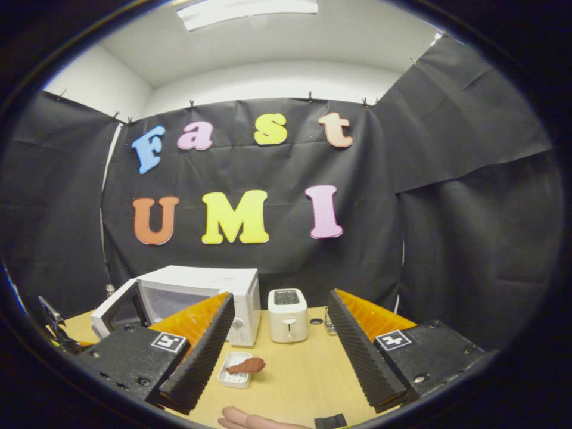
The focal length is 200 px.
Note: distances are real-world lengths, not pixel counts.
Point 226,163 and point 226,151: distance?
Answer: 0.088m
Point 305,342 and point 269,286: distance?
Answer: 0.475m
Point 158,311 and point 333,339: distance?
Answer: 0.671m
How far is point 158,311 from where the picture was taken?
Answer: 0.527m
how far away is point 333,339 from the camera in this shot
Answer: 0.526m
Depth estimate for point 226,163, please.
Answer: 1.021m
